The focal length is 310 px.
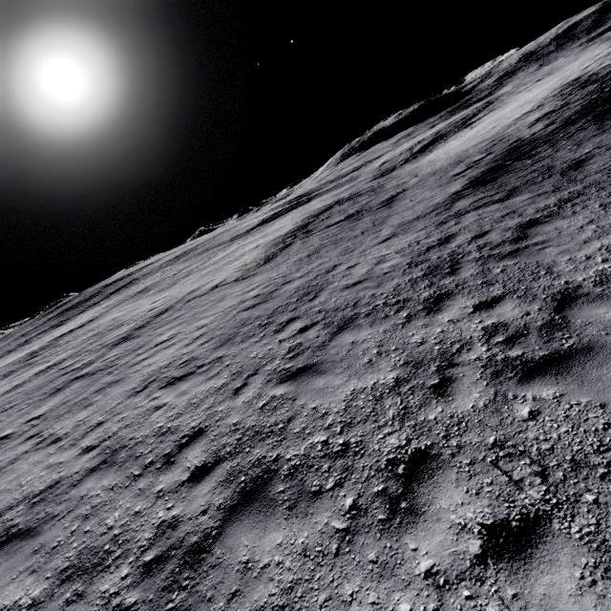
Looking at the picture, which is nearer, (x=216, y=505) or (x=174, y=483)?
(x=216, y=505)

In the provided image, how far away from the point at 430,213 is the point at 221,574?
13.6 meters

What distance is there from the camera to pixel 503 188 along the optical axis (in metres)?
12.0

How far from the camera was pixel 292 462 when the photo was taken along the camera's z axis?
432 centimetres

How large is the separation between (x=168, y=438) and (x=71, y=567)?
2.15 m

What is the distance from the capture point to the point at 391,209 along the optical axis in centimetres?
1703

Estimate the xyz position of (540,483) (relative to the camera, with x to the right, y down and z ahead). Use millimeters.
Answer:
(2255, 1706, 2928)

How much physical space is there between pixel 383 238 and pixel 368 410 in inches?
387

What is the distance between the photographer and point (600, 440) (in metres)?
3.04

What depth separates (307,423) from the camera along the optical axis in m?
4.88

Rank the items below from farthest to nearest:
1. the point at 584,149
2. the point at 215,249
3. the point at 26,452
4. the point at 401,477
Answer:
the point at 215,249, the point at 584,149, the point at 26,452, the point at 401,477

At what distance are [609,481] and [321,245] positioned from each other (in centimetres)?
1440

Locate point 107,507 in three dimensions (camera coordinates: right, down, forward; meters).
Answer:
(-3.28, 3.34, 5.05)

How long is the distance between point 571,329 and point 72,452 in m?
10.3

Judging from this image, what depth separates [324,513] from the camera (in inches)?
138

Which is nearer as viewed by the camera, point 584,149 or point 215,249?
point 584,149

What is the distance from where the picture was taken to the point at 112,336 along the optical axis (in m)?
19.3

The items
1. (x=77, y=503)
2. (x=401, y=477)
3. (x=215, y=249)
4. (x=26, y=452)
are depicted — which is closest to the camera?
(x=401, y=477)

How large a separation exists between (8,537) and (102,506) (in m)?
2.05

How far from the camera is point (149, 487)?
16.6ft

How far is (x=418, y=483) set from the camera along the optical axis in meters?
3.38

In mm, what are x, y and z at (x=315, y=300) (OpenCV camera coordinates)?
(316, -165, 9617)
